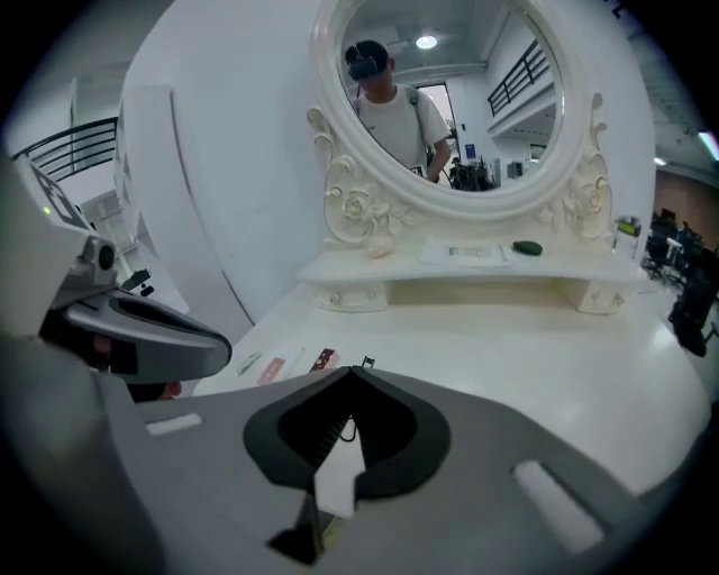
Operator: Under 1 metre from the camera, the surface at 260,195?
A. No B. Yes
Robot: B
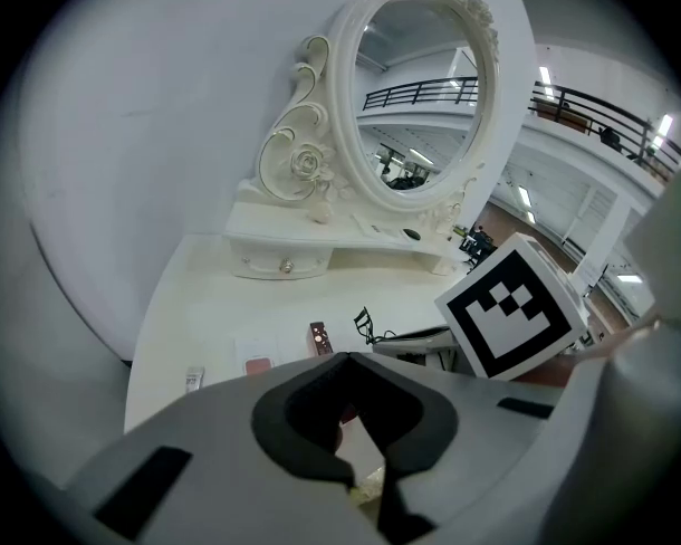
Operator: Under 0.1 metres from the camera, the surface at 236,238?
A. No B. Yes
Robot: A
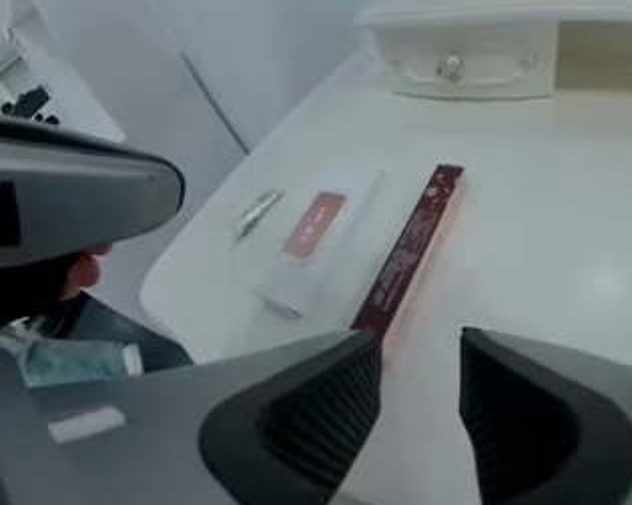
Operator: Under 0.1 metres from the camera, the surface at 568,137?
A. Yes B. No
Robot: B
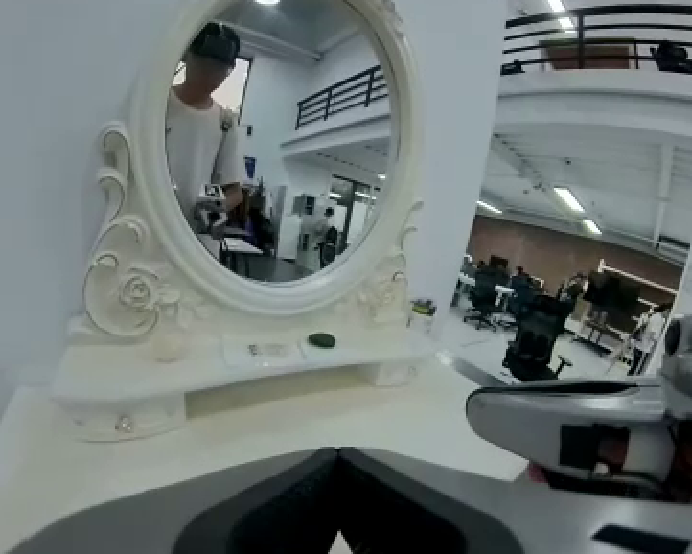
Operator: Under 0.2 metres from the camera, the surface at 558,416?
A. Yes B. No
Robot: A
